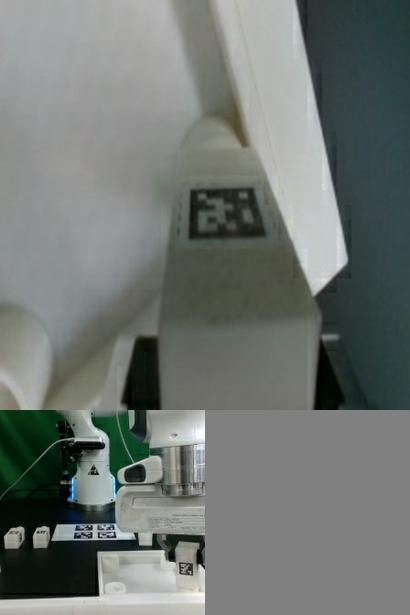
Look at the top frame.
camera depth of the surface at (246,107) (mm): 114
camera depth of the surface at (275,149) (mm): 119
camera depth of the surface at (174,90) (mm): 136
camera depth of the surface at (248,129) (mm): 117
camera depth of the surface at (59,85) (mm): 131
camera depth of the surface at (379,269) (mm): 169
